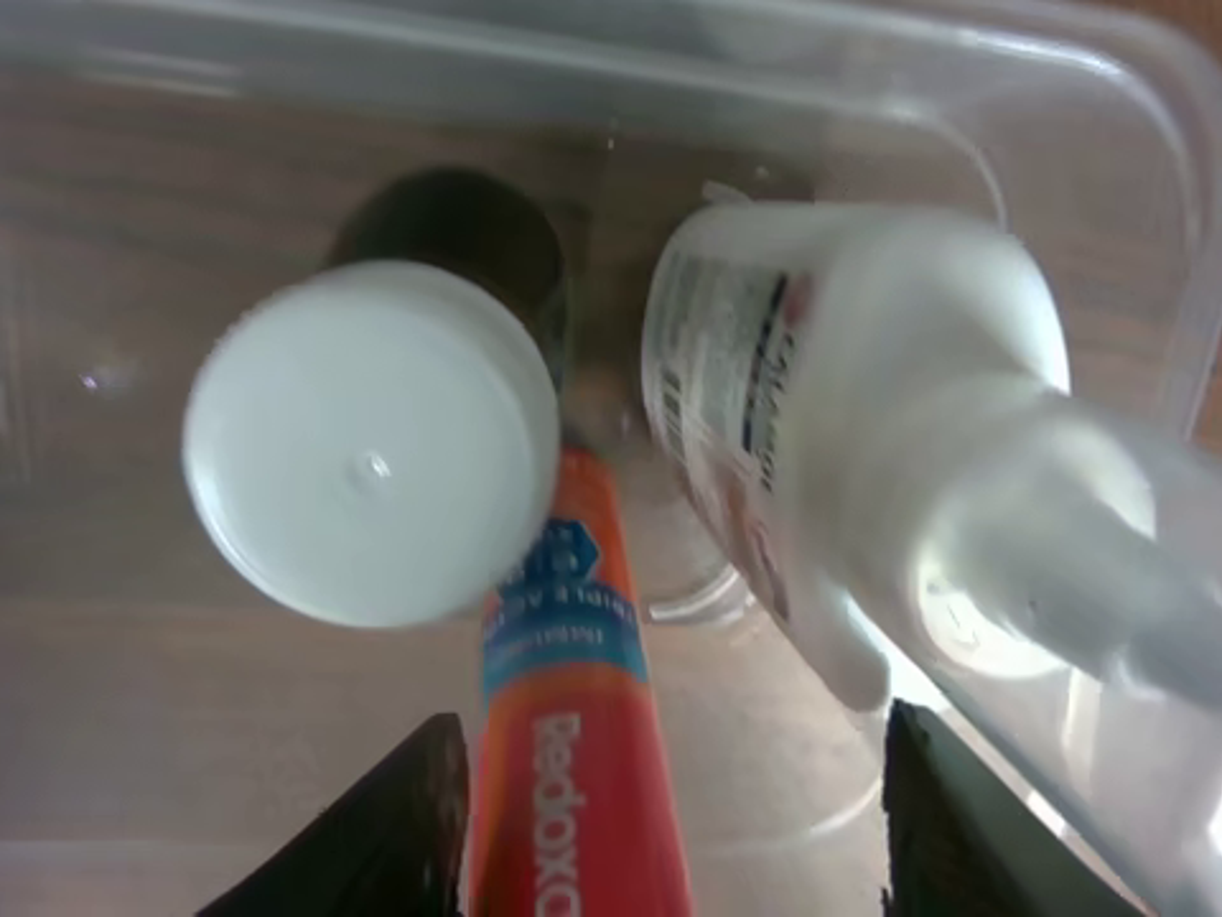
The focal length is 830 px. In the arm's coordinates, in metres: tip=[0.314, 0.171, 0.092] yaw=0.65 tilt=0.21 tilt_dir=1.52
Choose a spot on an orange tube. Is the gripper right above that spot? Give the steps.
Orange tube: pixel (579, 727)
Going straight down, the gripper lands at: (642, 759)
Offset right in the image ≈ -0.008 m
Offset up in the image ≈ 0.003 m
Image right, in the arm's axes = (cos(yaw), sin(yaw)) = (cos(0.65), sin(0.65)) = (0.796, 0.605)
Image up, in the arm's axes = (-sin(yaw), cos(yaw)) = (-0.605, 0.796)
Move = offset right * image right + offset up * image up = -0.008 * (0.796, 0.605) + 0.003 * (-0.605, 0.796) = (-0.008, -0.002) m
Goal = tip + move = (0.314, 0.171) + (-0.008, -0.002) = (0.306, 0.169) m
Distance to move = sqrt((-0.008)^2 + (-0.002)^2) = 0.008 m
Lined up (within 0.02 m)? 0.008 < 0.02, so yes
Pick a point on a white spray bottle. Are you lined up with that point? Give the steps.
White spray bottle: pixel (907, 434)
Going straight down, the gripper lands at: (642, 759)
Offset right in the image ≈ 0.024 m
Offset up in the image ≈ 0.040 m
Image right, in the arm's axes = (cos(yaw), sin(yaw)) = (cos(0.65), sin(0.65)) = (0.796, 0.605)
Image up, in the arm's axes = (-sin(yaw), cos(yaw)) = (-0.605, 0.796)
Move = offset right * image right + offset up * image up = 0.024 * (0.796, 0.605) + 0.040 * (-0.605, 0.796) = (-0.005, 0.046) m
Goal = tip + move = (0.314, 0.171) + (-0.005, 0.046) = (0.309, 0.217) m
Distance to move = sqrt((-0.005)^2 + 0.046^2) = 0.046 m
Lined up (within 0.02 m)? 0.046 >= 0.02, so no
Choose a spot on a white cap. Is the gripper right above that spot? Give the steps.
White cap: pixel (375, 472)
Going straight down, the gripper lands at: (642, 759)
Offset right in the image ≈ -0.024 m
Offset up in the image ≈ 0.040 m
Image right, in the arm's axes = (cos(yaw), sin(yaw)) = (cos(0.65), sin(0.65)) = (0.796, 0.605)
Image up, in the arm's axes = (-sin(yaw), cos(yaw)) = (-0.605, 0.796)
Move = offset right * image right + offset up * image up = -0.024 * (0.796, 0.605) + 0.040 * (-0.605, 0.796) = (-0.043, 0.017) m
Goal = tip + move = (0.314, 0.171) + (-0.043, 0.017) = (0.271, 0.188) m
Distance to move = sqrt((-0.043)^2 + 0.017^2) = 0.046 m
Lined up (within 0.02 m)? 0.046 >= 0.02, so no
